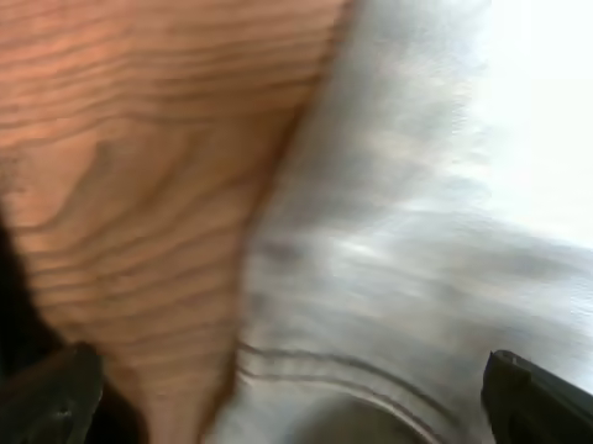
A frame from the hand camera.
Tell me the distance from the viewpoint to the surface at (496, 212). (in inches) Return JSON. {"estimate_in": 4.5}
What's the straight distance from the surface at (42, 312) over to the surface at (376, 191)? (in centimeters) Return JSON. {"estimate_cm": 12.2}
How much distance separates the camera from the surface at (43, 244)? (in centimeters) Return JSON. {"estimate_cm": 13.3}
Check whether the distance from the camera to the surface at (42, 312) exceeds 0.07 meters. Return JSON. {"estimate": true}
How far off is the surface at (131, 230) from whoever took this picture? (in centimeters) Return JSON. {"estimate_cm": 12.8}
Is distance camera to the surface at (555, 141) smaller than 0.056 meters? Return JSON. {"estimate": false}
